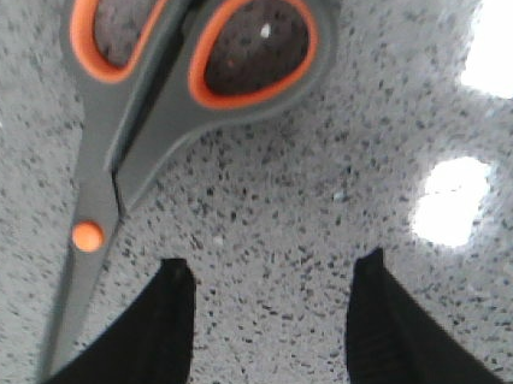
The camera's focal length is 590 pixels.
**Question:** to point at the scissors how must the gripper move in left right and up down
Use cm. Format: JSON Use signs: + is right and down.
**Answer:** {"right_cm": -4.0, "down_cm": -1.1}

**Question:** Compute the distance along the gripper's forward axis from the finger tips to the scissors. Use cm. Format: JSON
**Answer:** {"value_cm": 7.8}

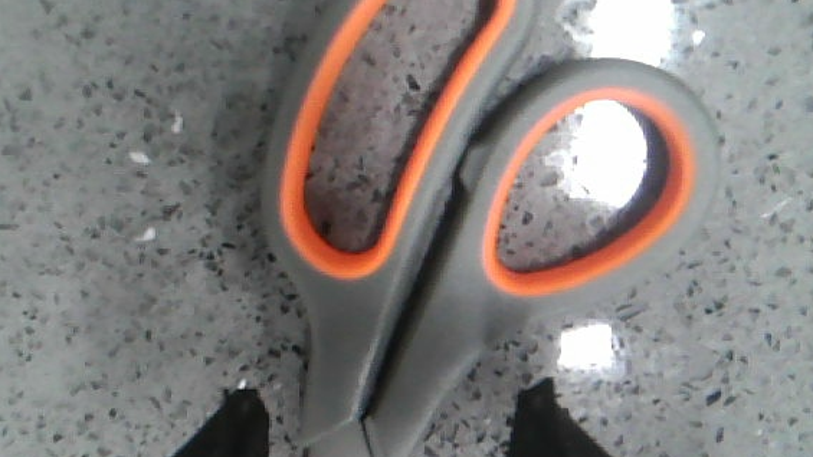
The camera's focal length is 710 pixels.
**Question:** to point at the scissors how must the gripper move in left right and up down
Use cm. Format: JSON Count right and down as positive.
**Answer:** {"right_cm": 0.4, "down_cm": -1.1}

**Question:** Compute the distance along the gripper's forward axis from the finger tips to the scissors. Use cm. Format: JSON
**Answer:** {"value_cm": 2.7}

